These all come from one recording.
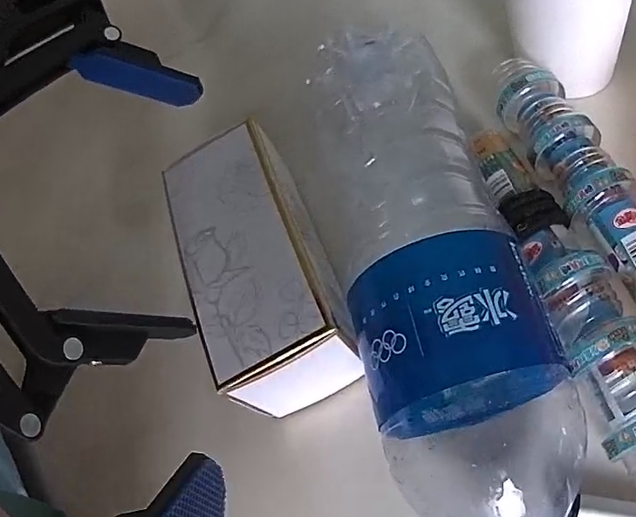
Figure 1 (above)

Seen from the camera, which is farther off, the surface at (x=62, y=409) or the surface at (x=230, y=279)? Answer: surface at (x=62, y=409)
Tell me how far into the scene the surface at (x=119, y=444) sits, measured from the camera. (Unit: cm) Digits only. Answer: 30.3
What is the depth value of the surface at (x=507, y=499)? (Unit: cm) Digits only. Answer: 14.6
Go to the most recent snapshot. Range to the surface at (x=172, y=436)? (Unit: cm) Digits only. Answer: 29.2
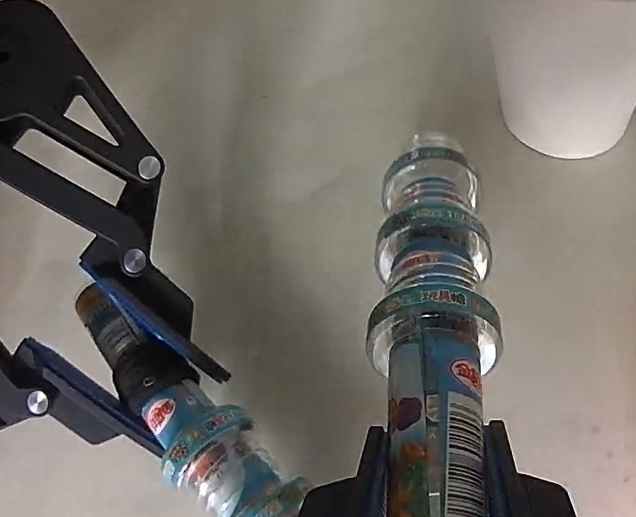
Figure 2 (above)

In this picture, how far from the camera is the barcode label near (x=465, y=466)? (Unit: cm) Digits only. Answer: 9.3
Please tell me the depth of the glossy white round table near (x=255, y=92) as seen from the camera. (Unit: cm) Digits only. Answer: 25.0
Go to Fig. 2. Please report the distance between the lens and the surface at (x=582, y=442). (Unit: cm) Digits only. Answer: 14.3
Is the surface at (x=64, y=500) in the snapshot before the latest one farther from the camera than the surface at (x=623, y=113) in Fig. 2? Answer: yes
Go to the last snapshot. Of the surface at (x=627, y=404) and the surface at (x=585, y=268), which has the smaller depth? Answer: surface at (x=627, y=404)
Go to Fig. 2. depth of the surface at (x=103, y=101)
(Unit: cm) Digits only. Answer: 14.2
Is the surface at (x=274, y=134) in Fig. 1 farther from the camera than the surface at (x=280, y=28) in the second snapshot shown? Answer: yes
